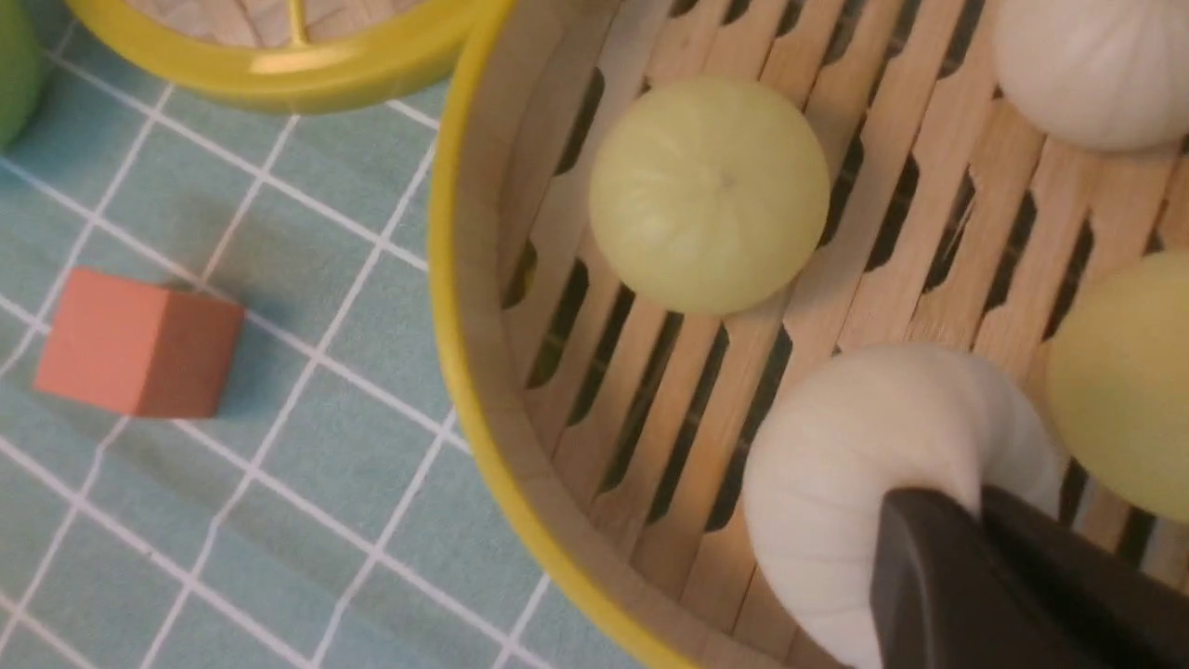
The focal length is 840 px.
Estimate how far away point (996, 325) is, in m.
0.189
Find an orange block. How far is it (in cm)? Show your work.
Location: (137, 354)
Endpoints: (124, 413), (153, 286)
Apparent size = √((153 - 124)² + (413 - 286)²) = 130 px
Real size ≈ 3.5 cm
Depth = focal length × real size / apparent size = 840 × 3.5 / 130 = 22.6 cm
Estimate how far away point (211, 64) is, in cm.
25.7
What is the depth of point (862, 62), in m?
0.204
